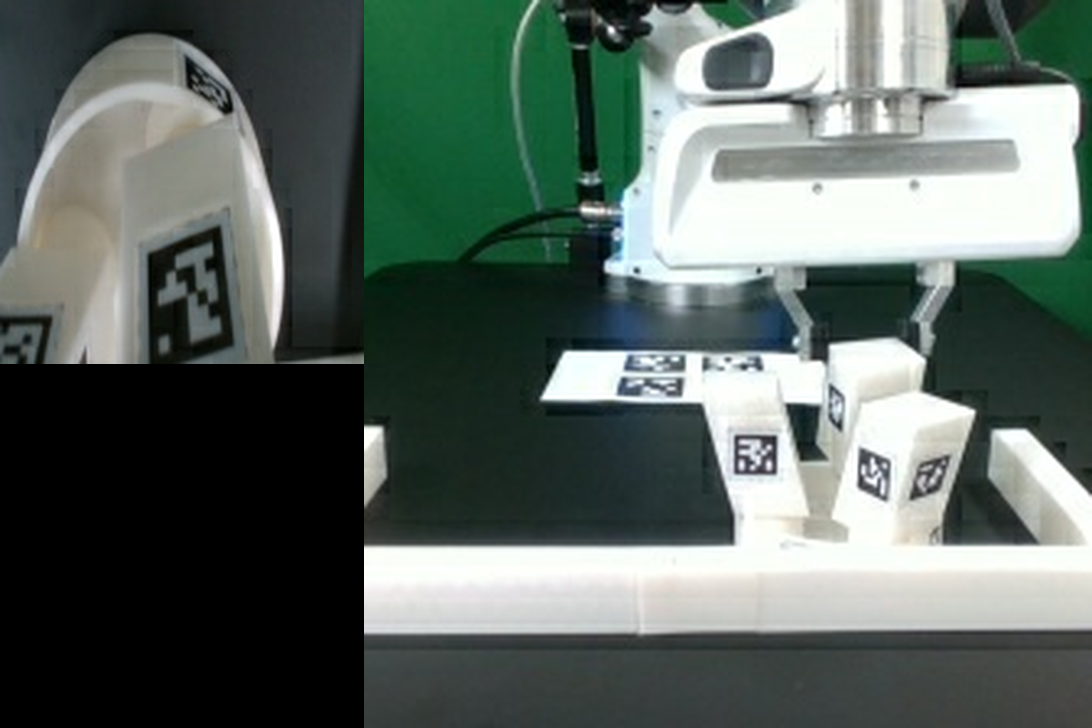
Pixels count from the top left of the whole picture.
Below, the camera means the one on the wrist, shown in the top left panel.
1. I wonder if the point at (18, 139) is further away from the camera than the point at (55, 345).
yes
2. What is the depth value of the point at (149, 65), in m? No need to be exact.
about 0.11 m
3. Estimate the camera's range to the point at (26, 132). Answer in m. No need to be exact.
about 0.16 m
